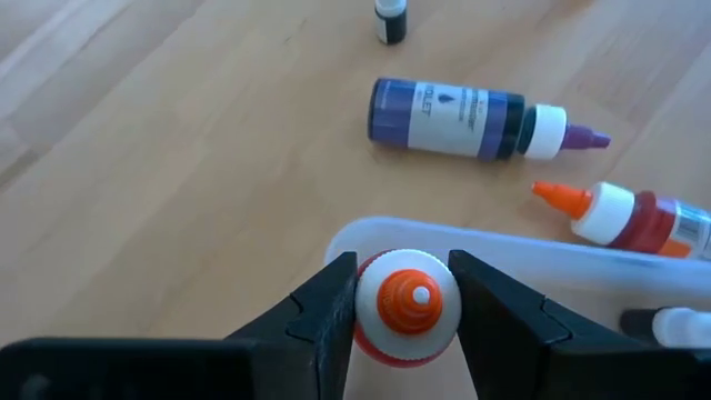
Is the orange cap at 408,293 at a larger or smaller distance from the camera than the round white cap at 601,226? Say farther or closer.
closer
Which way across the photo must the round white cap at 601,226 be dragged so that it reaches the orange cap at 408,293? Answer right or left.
left
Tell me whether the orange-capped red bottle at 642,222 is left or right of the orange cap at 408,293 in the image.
right
